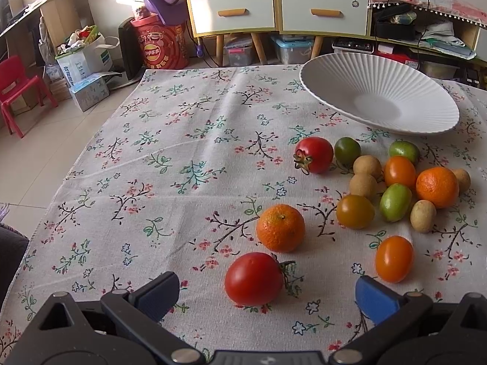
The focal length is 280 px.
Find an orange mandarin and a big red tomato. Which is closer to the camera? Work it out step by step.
Orange mandarin: at (280, 227), depth ~ 19.7 cm
Big red tomato: at (254, 279), depth ~ 16.8 cm
Compare the depths: 16.8 < 19.7
Answer: big red tomato
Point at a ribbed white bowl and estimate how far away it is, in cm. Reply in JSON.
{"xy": [335, 71], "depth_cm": 34.2}
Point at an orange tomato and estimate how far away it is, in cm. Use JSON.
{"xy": [394, 258], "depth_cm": 17.9}
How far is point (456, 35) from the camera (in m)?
0.88
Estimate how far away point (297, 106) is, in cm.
33.0
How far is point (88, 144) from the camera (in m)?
0.33
